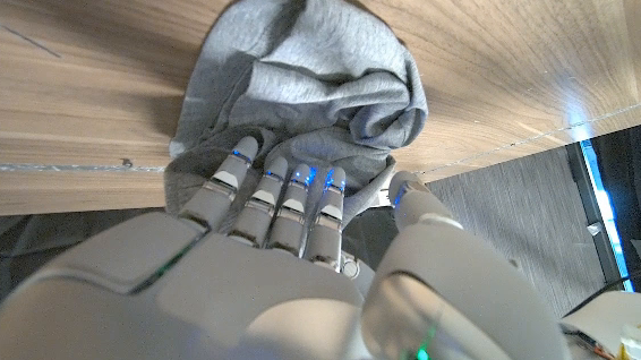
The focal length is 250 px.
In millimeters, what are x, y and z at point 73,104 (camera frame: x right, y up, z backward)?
(-162, 45, -155)

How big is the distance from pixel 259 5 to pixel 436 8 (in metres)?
0.101

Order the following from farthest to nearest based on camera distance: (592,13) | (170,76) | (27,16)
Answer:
(592,13) → (170,76) → (27,16)

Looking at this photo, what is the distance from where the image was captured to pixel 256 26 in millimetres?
128

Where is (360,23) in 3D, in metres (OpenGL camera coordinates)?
(0.020, 0.075, -0.133)

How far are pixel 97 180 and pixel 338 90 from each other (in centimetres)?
31.6

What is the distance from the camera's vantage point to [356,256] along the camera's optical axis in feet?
2.719

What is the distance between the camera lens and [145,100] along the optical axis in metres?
0.167

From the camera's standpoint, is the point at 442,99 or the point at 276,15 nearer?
the point at 276,15

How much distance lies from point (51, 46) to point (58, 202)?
0.327m

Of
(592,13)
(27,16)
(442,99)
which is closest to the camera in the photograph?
(27,16)

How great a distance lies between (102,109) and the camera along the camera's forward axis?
6.52 inches

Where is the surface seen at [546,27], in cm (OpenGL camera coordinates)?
(16.2, 10.1, -19.6)

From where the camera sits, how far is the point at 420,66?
0.676ft

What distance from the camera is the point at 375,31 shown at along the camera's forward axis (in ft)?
0.458

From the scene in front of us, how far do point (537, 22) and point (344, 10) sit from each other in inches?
5.98

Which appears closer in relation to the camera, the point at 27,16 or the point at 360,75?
the point at 27,16

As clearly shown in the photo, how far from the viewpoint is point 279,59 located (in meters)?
0.142

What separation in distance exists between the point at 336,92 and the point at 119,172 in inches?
11.00

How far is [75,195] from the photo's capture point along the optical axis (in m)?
0.315

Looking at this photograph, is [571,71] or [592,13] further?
[571,71]

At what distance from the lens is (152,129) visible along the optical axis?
0.206 m

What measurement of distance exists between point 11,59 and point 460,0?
23.4cm
